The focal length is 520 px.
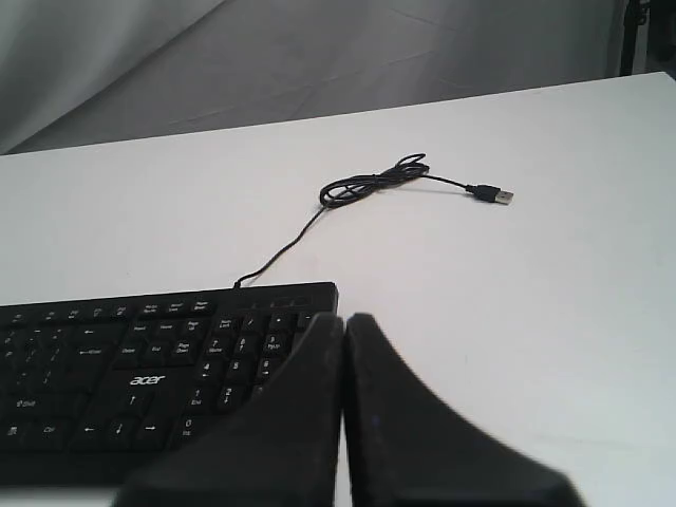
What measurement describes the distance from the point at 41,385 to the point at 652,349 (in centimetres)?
38.0

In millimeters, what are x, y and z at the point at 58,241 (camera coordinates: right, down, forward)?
(-281, 10, 529)

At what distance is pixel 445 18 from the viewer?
1005mm

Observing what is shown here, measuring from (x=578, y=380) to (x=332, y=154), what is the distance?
370mm

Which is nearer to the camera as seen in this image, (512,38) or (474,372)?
(474,372)

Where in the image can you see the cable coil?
(375,182)

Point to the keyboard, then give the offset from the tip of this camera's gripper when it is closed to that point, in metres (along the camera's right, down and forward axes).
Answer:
(147, 363), offset (-0.125, 0.052, 0.219)

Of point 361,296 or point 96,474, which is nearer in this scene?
point 96,474

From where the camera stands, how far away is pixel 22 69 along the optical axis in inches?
44.11

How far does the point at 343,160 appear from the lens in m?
0.58

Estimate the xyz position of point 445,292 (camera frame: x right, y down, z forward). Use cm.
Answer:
(7.8, 4.4, 37.9)

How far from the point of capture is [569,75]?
1.05 metres

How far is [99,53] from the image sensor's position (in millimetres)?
1106

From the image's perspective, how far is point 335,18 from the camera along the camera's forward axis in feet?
3.40

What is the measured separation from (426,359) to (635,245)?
0.19 metres

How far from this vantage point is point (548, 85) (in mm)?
1058

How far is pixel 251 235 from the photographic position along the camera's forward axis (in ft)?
1.59

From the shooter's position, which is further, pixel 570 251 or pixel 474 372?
pixel 570 251
